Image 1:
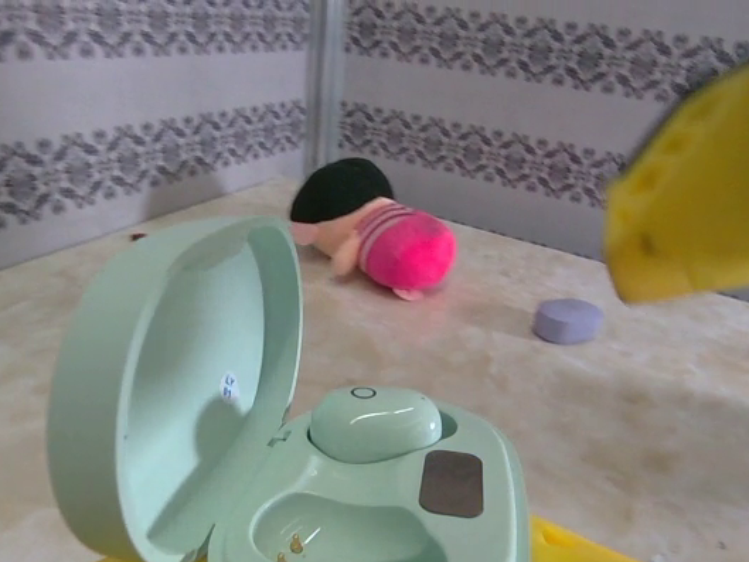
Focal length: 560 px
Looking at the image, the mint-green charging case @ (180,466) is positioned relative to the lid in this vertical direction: down.
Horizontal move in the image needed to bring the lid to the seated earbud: right.
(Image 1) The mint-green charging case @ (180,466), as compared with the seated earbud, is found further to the left in the image.
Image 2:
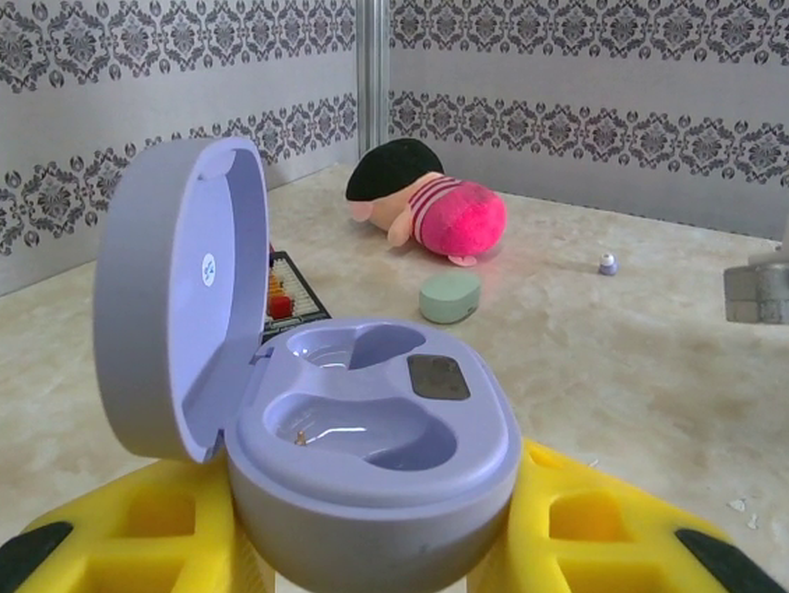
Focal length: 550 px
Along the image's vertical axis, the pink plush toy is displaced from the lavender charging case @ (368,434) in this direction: up.
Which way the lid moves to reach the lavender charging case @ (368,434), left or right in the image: right.
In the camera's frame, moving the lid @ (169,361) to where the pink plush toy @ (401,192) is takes 6 centimetres to the right, 9 centimetres up and 51 centimetres forward.
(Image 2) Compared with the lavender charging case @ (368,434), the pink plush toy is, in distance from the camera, farther.
